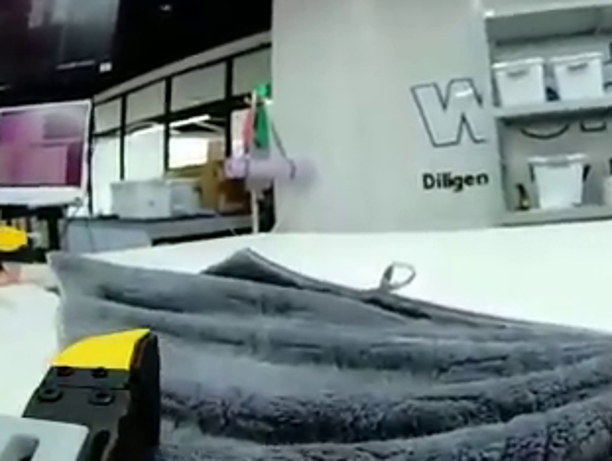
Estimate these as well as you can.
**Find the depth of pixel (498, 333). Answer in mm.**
Somewhere near 271 millimeters.

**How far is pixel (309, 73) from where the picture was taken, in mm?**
Roughly 3017 millimeters.

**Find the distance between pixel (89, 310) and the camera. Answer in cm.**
About 38.3 centimeters from the camera.

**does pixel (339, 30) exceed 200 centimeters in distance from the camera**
Yes

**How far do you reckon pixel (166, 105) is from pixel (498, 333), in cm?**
523.8 centimeters

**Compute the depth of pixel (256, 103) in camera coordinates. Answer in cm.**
It's roughly 283.7 centimeters from the lens.

